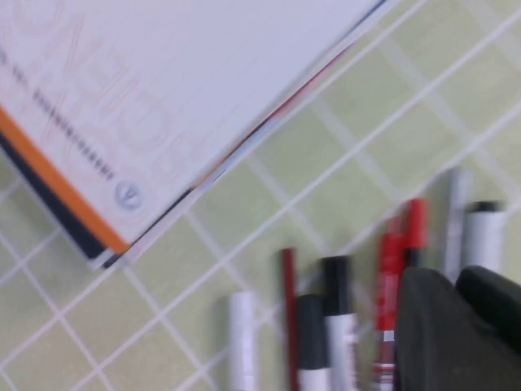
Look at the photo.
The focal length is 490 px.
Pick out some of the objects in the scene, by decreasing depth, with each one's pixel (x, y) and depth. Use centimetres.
- dark red pencil: [287, 254], 27.5 cm
- white marker: [242, 374], 27.3 cm
- white marker: [459, 179], 26.8 cm
- red marker: [415, 241], 26.3 cm
- white marker: [314, 372], 26.0 cm
- white marker: [341, 319], 26.0 cm
- red marker: [391, 264], 26.0 cm
- white marker: [485, 220], 25.3 cm
- white book: [119, 107], 23.3 cm

